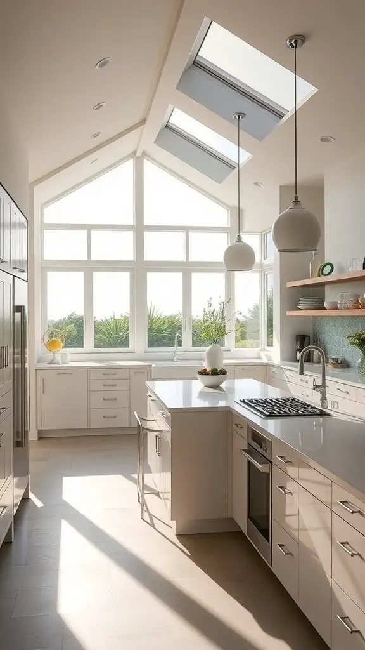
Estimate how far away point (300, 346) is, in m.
6.566
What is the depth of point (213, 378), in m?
4.445
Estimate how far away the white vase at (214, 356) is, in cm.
451.6
